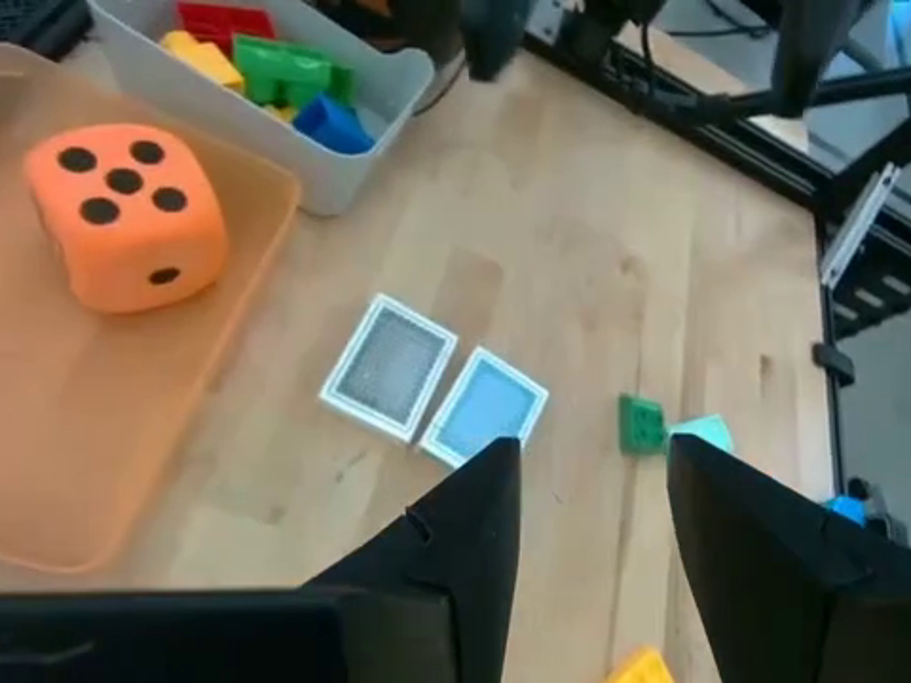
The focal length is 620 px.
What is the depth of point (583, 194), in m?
0.601
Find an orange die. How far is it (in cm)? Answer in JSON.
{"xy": [131, 211], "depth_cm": 31.9}
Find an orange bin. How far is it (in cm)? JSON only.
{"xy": [63, 386], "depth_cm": 34.3}
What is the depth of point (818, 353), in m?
0.657
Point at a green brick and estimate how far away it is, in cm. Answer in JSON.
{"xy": [640, 414], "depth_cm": 49.9}
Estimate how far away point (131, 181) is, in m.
0.325
